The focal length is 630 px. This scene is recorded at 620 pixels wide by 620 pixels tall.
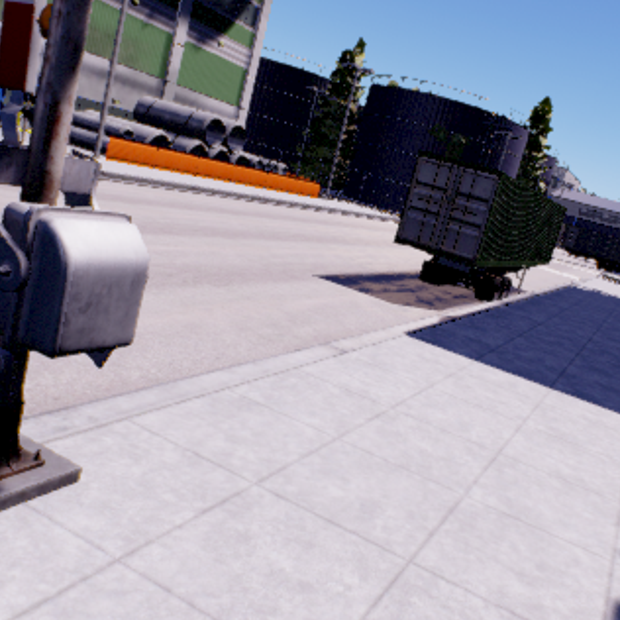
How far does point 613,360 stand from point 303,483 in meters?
10.4

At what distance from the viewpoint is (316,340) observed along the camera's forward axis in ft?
32.2

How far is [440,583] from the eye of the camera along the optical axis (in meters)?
3.92

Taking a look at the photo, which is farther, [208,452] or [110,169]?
[110,169]

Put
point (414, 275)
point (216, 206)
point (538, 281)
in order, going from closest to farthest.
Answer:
point (414, 275), point (216, 206), point (538, 281)

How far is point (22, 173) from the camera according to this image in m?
3.65

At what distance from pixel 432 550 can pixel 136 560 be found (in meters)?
1.91

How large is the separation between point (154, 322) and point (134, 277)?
5.25 m

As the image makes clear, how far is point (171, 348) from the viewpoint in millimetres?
7961

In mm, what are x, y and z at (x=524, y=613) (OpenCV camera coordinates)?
(1350, 1894, 3782)

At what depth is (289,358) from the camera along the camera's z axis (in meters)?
7.66

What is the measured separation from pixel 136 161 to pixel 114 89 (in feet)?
38.5

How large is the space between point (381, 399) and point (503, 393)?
2.29 meters

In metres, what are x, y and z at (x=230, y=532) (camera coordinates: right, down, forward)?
(-0.46, 1.38, 4.04)

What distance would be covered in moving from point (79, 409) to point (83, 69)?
37.8 meters

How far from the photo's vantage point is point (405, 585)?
383 cm

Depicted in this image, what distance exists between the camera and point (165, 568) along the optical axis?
11.8 ft

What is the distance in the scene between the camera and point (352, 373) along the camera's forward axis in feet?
25.3

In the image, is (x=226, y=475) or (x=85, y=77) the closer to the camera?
(x=226, y=475)

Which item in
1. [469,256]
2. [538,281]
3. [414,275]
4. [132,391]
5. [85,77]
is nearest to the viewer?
[132,391]

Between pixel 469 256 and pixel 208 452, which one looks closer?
pixel 208 452

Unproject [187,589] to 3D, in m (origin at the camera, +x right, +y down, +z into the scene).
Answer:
(-0.62, 1.47, 3.47)

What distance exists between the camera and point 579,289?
28651 mm
